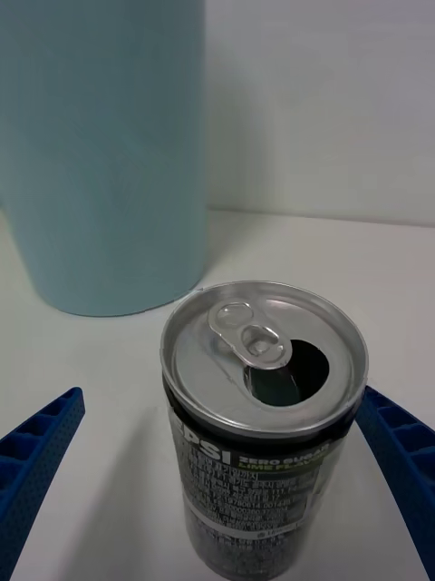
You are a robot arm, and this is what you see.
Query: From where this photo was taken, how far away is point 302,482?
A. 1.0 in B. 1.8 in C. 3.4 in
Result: C
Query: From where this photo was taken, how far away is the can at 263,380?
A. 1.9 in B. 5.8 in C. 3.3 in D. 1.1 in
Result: C
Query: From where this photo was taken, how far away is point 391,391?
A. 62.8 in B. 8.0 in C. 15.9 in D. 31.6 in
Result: B
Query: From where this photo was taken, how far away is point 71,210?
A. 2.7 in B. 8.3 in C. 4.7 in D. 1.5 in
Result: B
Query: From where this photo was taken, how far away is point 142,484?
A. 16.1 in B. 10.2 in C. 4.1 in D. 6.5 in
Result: D
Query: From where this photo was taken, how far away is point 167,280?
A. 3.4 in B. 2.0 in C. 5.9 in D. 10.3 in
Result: D
